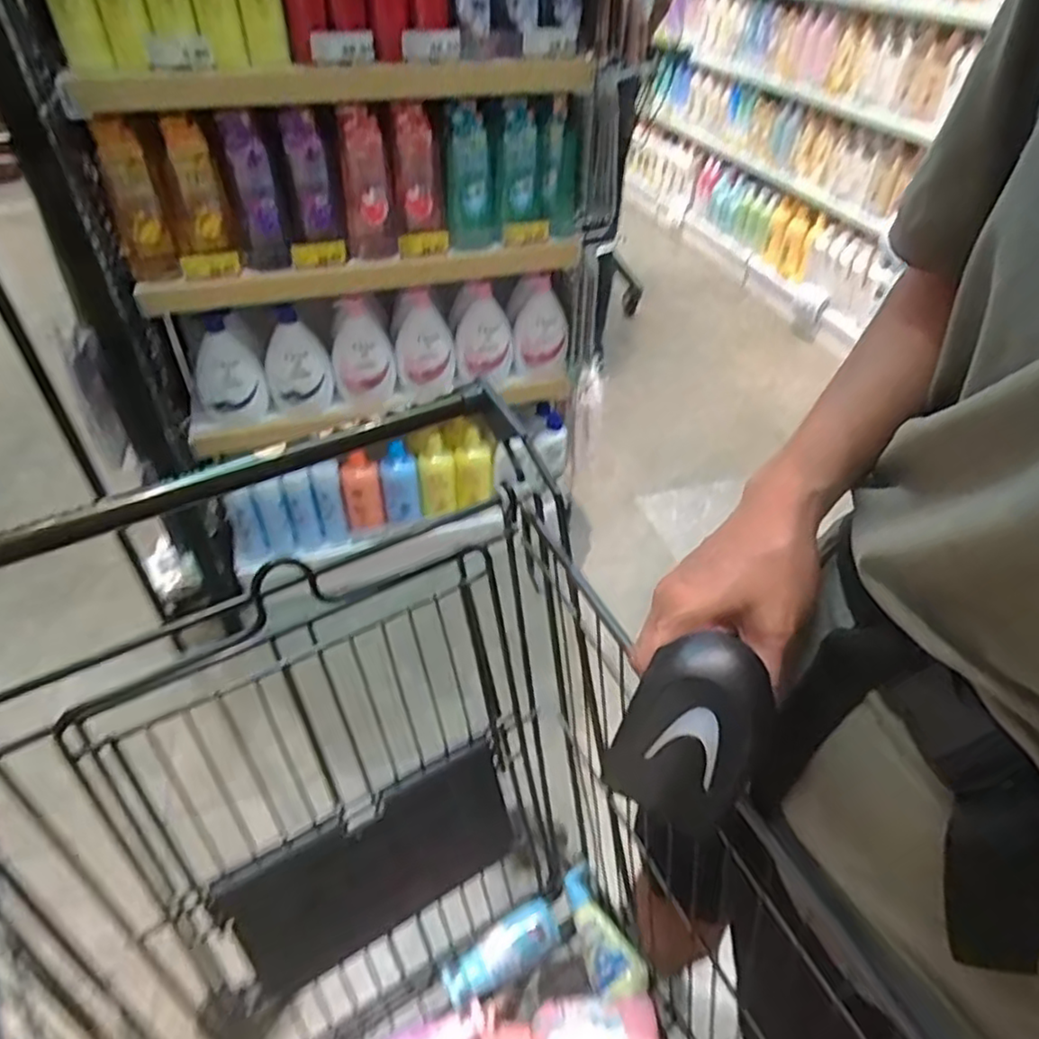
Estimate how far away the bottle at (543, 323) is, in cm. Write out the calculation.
Edge pixels: (540, 275), (540, 372)
Real size ≈ 20.4 cm
Apparent size = 372 − 275 = 97 px
Focal length ≈ 680 px
Distance from the camera = focal length × real size / apparent size = 680 × 20.4 / 97 = 143.0 cm
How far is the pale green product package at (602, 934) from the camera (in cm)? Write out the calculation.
Edge pixels: (582, 862), (622, 997)
Real size ≈ 15.0 cm
Apparent size = √((622 − 582)² + (997 − 862)²) = 141 px
Distance from the camera = focal length × real size / apparent size = 680 × 15.0 / 141 = 72.3 cm
